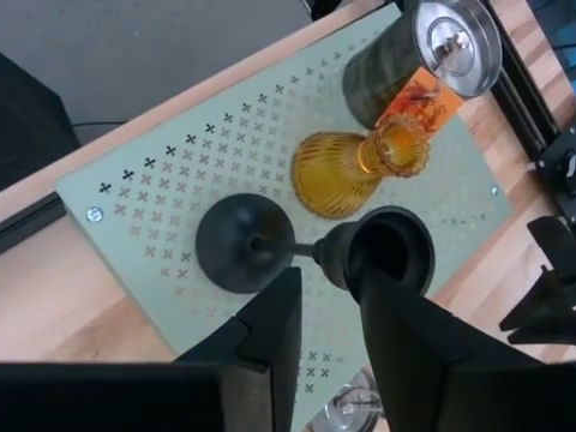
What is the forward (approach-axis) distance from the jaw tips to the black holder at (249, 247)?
14.3 centimeters along the approach axis.

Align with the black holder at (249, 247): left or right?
Left, judging by the image.

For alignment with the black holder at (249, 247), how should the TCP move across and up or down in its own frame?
Move 4.3 centimeters left and 5.2 centimeters down.

